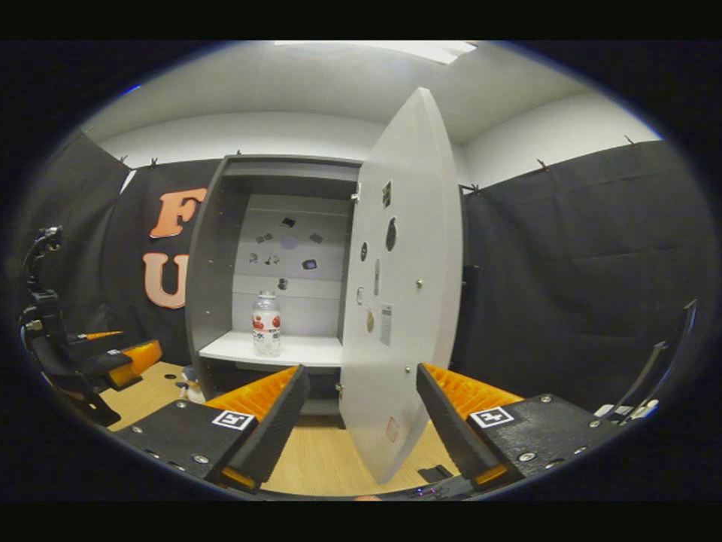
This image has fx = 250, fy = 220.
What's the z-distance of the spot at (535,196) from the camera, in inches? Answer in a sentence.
Seen from the camera, the spot at (535,196) lies at a depth of 33.4 inches.
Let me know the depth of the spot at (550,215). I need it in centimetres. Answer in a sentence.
The camera is separated from the spot at (550,215) by 77.6 centimetres.
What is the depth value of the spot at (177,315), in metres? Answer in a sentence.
The z-distance from the camera to the spot at (177,315) is 0.773 metres.
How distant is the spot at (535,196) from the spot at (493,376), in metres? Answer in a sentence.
Measured in 3D, the distance from the spot at (493,376) to the spot at (535,196) is 0.963 metres.
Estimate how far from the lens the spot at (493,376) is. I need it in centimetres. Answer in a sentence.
The distance from the camera to the spot at (493,376) is 87.8 centimetres.
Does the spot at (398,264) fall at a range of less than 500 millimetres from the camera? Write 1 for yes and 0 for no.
1
